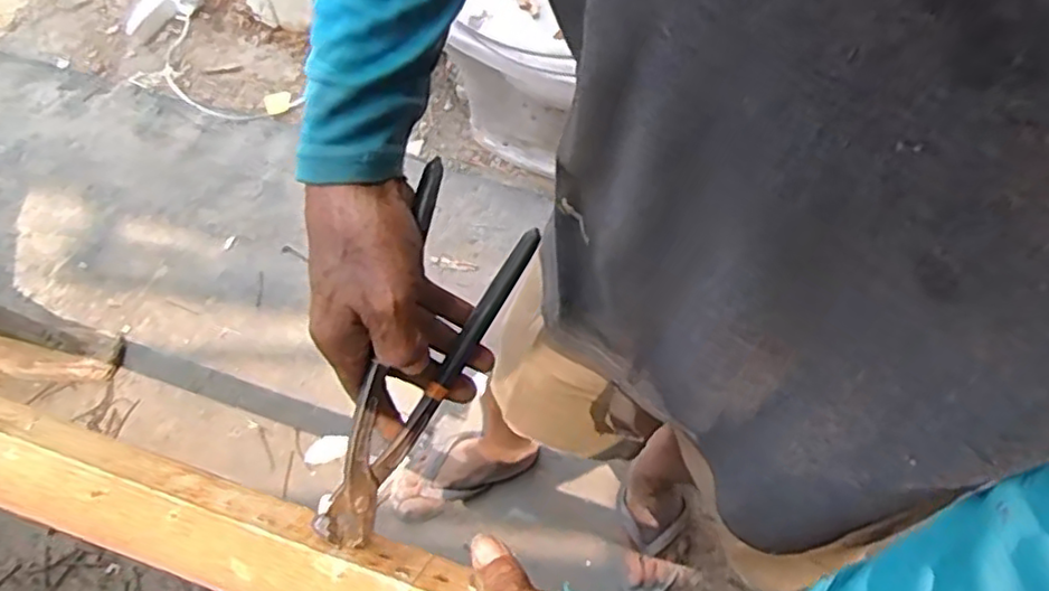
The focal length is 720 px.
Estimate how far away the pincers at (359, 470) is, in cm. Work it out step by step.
Edges: (437, 157), (340, 546)
Real span ≈ 23.4 cm
Span in the image = √((437 - 340)² + (546 - 157)²) = 401 px
Distance from the camera = focal length · real span / span in the image = 720 · 23.4 / 401 = 42.0 cm
